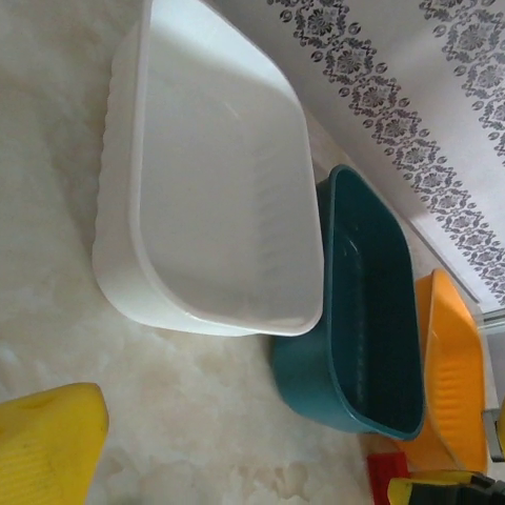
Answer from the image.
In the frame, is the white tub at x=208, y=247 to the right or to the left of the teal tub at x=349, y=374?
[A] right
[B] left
[B]
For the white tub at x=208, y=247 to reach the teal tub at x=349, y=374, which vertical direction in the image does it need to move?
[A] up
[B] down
[B]
